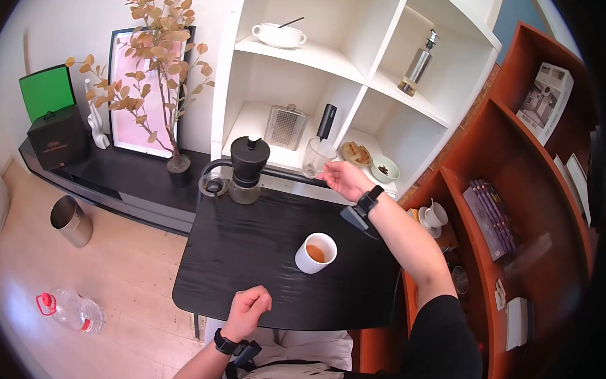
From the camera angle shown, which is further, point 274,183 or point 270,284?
point 274,183

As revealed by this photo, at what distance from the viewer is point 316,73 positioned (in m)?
0.736

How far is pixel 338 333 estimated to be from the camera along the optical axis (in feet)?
1.725

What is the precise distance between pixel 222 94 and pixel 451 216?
3.003 ft

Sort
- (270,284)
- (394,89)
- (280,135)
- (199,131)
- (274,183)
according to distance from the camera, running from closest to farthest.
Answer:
(270,284)
(394,89)
(280,135)
(199,131)
(274,183)

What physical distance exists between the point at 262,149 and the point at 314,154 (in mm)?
157

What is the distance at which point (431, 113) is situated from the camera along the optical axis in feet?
1.766

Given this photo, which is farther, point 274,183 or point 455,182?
point 274,183

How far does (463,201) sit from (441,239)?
242mm

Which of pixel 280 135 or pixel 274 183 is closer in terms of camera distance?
pixel 280 135

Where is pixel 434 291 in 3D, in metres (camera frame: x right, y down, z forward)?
(0.230, 0.177, 0.279)

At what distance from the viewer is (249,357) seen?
31.2cm

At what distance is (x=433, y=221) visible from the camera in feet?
2.151

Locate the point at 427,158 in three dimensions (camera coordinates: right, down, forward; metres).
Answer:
(0.448, -0.106, 0.652)

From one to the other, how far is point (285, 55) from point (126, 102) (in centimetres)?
58.6

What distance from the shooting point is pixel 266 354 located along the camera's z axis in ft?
1.432

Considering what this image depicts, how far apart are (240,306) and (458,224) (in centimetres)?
85.9

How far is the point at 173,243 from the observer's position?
98.6 cm

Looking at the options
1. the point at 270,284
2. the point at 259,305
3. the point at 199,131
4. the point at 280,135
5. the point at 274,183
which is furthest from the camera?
the point at 274,183

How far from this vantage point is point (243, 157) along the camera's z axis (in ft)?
1.485

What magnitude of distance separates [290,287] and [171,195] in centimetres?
71.4

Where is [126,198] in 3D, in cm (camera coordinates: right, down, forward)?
(-89.2, 5.9, 78.9)

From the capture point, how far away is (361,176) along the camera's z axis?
447mm
